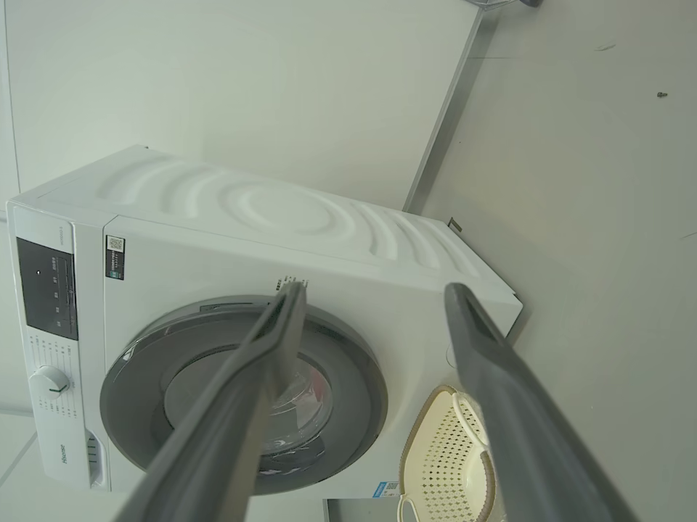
the surface at <120, 27> range from camera (cm): 89.9
3D distance between the surface at <141, 26> and the surface at <120, 27> (cm): 5.0
the surface at <141, 26> camera range (cm): 90.3
